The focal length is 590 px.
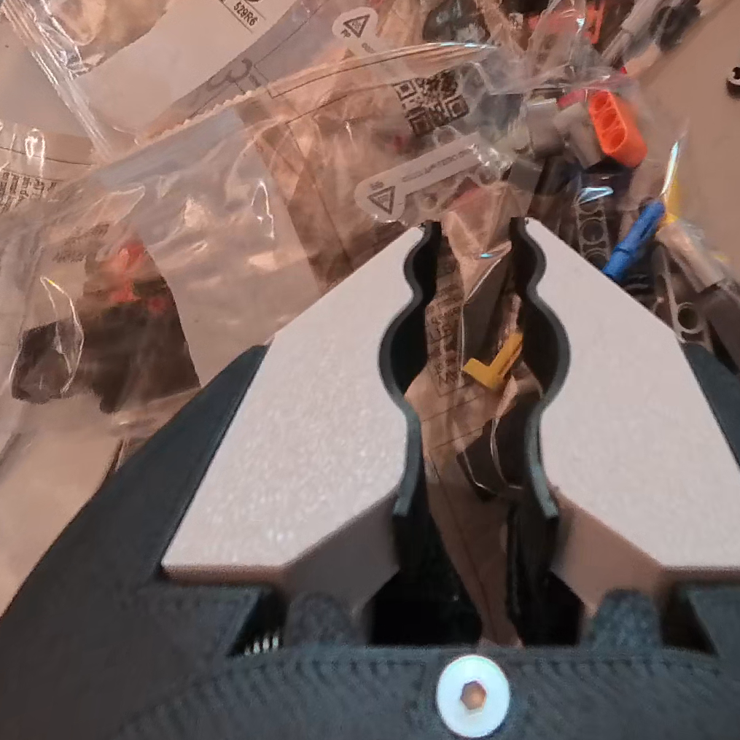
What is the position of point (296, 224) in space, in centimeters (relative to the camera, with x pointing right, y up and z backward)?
(-1.9, 4.0, -16.1)

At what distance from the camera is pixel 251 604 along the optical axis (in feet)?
0.220

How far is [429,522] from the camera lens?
151 millimetres

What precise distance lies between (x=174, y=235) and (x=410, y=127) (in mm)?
73

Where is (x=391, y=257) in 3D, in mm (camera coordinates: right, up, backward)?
(5, 23, -115)

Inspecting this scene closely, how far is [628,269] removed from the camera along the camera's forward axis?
12.4cm

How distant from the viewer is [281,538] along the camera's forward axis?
0.072 metres

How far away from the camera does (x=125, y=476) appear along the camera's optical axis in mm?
82

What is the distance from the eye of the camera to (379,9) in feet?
0.540

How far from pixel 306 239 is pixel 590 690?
13.1 centimetres

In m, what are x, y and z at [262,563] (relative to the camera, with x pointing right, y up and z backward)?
(-0.010, -0.020, -0.070)

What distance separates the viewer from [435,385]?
5.92 inches

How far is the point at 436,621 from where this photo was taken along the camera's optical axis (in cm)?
14.6

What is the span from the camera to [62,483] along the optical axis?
219 mm
